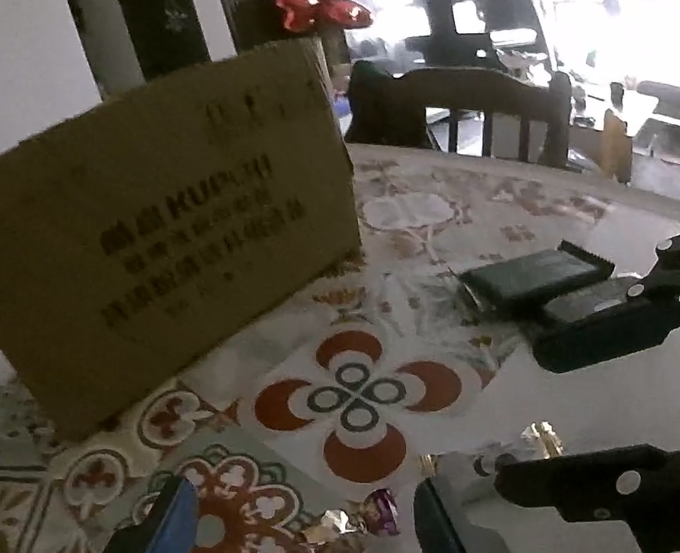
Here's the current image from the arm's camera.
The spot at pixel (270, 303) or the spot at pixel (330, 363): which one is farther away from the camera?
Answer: The spot at pixel (270, 303) is farther.
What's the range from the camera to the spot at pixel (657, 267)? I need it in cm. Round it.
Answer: Around 15cm.
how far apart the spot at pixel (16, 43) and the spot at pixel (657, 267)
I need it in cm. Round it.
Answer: Somewhere around 146cm.
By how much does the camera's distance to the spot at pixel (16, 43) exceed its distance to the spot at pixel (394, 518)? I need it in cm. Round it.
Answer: The spot at pixel (16, 43) is farther by 81cm.
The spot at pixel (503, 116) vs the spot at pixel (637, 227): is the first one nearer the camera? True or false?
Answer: False.
